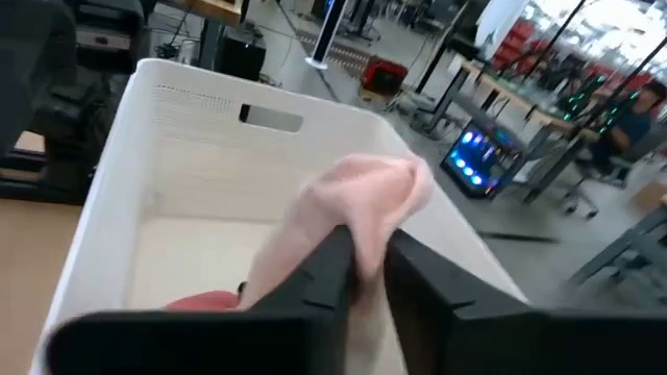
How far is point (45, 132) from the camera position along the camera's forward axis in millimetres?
357

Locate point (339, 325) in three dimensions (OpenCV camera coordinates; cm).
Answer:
(0.1, 2.9, 7.0)

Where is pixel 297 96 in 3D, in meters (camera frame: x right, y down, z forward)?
(-0.042, -0.109, 0.401)

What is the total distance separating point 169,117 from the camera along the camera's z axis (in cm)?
36.6

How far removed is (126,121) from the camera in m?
0.259

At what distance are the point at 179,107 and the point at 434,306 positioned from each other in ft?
1.208

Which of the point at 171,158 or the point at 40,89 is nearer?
the point at 40,89

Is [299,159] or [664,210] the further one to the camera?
[664,210]

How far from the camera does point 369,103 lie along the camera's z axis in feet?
11.761

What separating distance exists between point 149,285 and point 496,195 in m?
3.135

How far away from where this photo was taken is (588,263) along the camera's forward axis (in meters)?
2.434

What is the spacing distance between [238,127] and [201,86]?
2.43 inches

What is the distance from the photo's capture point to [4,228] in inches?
14.78

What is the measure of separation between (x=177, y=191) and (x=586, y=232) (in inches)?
148.37

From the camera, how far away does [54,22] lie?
0.569ft

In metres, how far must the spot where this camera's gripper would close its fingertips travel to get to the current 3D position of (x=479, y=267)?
0.224

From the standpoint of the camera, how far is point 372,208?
0.100 meters

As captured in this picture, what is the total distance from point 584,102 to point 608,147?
69.6 cm

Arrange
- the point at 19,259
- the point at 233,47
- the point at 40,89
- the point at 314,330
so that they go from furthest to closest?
the point at 233,47 → the point at 19,259 → the point at 40,89 → the point at 314,330

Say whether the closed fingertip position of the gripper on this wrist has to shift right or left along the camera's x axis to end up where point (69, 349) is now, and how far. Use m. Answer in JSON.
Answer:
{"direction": "left", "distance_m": 0.037}

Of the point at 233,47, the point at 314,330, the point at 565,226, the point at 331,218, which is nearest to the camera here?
the point at 314,330

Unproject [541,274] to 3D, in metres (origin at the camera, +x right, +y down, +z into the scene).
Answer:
(1.437, 0.598, 2.303)

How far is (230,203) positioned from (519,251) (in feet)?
8.239

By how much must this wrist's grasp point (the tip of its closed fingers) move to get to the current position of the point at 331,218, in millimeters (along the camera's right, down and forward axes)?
(-11, -9, 0)

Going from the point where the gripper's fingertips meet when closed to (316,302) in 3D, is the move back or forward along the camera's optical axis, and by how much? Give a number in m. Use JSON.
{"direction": "back", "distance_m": 0.049}

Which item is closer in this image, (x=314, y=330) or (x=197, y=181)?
(x=314, y=330)

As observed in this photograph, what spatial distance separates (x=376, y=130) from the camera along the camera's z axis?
45.1 cm
